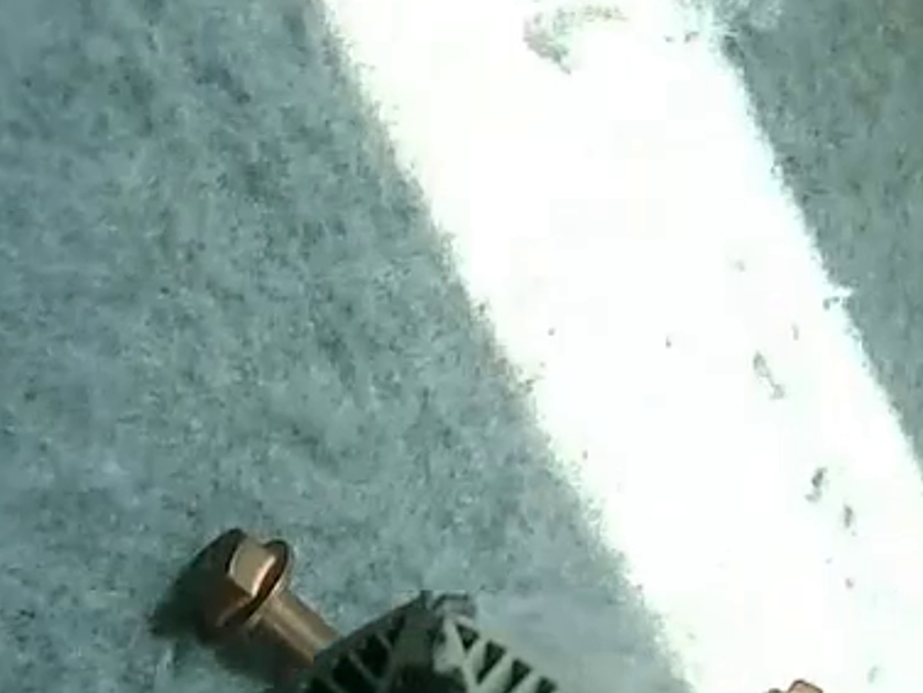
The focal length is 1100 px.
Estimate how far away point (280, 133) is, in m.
0.192
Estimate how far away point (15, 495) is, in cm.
17.1
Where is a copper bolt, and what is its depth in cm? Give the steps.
Position in the image: (250, 601)
Endpoints: (257, 632), (281, 542)
Apparent span = √((281 - 257)² + (632 - 542)²) = 93 px
Actual span ≈ 1.5 cm
Depth = focal length × actual span / apparent span = 1100 × 1.5 / 93 = 17.7 cm
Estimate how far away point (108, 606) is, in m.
0.178
